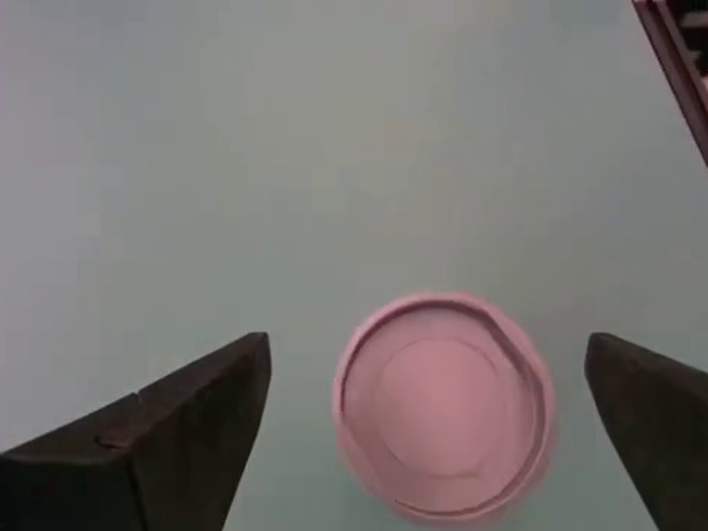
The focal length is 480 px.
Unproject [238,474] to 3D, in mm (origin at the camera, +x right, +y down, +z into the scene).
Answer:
(-22, 40, 92)

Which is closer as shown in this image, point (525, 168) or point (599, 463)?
point (599, 463)

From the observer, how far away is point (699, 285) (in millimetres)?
205

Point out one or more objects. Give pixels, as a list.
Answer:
- can (443, 407)

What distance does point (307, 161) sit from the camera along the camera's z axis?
22.5 centimetres

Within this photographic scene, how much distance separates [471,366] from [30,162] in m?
0.212

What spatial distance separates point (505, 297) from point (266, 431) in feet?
0.366

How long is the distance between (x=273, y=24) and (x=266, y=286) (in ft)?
0.479

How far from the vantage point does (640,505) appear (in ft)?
0.565

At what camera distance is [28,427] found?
0.183 metres

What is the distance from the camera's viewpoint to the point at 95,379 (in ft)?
0.620

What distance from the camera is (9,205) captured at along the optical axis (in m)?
0.215

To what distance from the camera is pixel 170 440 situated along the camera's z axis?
6.9 cm

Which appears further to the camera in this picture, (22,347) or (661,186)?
(661,186)

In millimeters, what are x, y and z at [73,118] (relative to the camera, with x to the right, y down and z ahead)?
(-131, -69, 232)

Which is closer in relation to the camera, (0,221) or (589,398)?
(589,398)

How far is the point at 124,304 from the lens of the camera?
0.655 feet

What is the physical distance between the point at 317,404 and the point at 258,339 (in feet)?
0.300
